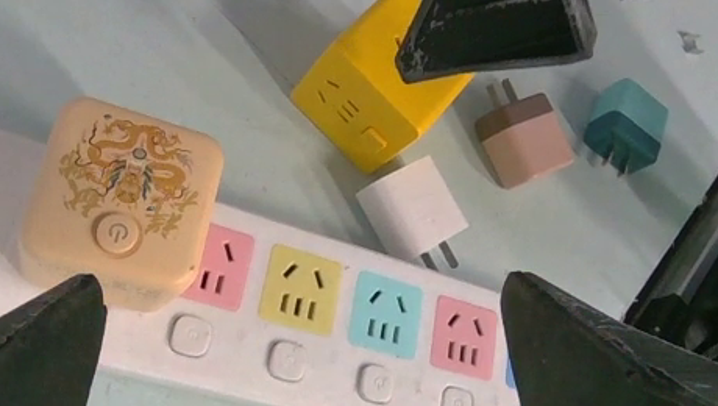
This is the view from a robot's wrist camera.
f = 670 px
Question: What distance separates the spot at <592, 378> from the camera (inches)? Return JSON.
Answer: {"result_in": 4.1}

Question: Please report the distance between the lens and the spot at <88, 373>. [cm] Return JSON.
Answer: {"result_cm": 13.4}

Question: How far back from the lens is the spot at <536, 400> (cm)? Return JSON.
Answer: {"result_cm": 13.0}

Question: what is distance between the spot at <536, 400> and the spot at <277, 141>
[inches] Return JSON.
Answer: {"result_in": 9.2}

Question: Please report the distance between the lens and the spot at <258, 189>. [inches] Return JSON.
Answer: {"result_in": 12.9}

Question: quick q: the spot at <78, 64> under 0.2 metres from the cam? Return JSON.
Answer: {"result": false}

